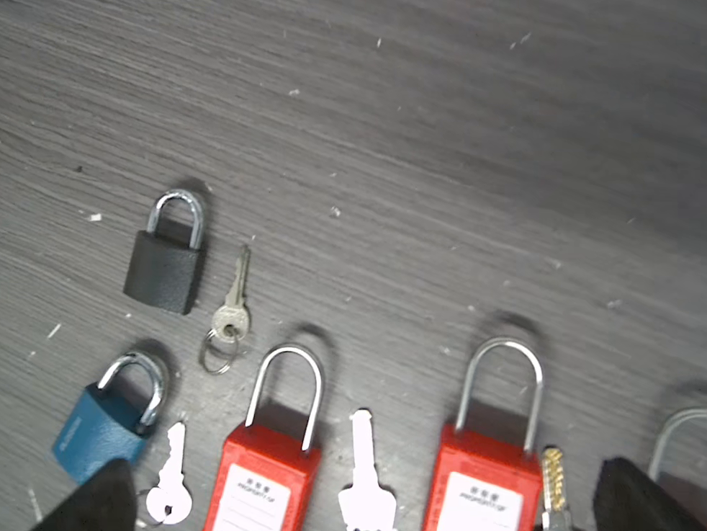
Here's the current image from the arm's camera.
Input: Suppose the image is mirrored so that its left and right trade places. Is the blue padlock at (103,436) then on the left or right side?
Output: right
Input: Which side edge of the image, left or right, would the black padlock at (164,266) reach first if pushed sideways along the shortest route out?
Output: left
Input: Tap the loose key at (367,488) on its left side, camera view. Does the loose key at (367,488) end up farther or closer, relative to the blue padlock at (103,436)?
Output: farther
Input: If the picture were mirrored top-to-bottom, would the blue padlock at (103,436) then sit nearer the bottom edge than the black padlock at (164,266)?
Output: no
